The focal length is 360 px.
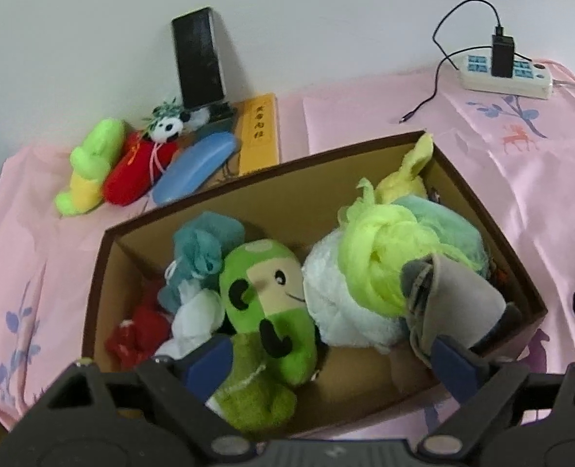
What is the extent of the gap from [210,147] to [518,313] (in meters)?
0.451

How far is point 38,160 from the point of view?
0.623m

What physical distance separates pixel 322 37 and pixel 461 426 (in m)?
0.626

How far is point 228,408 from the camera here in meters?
0.225

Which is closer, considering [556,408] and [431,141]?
[556,408]

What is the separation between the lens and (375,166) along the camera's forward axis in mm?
329

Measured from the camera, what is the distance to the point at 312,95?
609 mm

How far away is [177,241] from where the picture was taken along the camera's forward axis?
0.971ft

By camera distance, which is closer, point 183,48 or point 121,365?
point 121,365

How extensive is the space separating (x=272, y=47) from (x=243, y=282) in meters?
0.471

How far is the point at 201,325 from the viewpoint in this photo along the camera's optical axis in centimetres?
28.6

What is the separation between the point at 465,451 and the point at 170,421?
63 mm

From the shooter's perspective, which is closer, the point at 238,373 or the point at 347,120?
the point at 238,373

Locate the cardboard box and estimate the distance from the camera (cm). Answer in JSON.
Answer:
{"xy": [481, 216], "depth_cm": 23.3}

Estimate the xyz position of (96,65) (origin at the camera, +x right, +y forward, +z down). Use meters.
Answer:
(-0.362, 0.548, -0.309)

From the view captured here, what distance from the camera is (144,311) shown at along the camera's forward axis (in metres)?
0.304

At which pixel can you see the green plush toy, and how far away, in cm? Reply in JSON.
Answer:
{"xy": [274, 297], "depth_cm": 28.3}

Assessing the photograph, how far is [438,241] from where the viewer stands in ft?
0.739

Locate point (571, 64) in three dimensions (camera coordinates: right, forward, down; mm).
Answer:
(604, 548, -393)
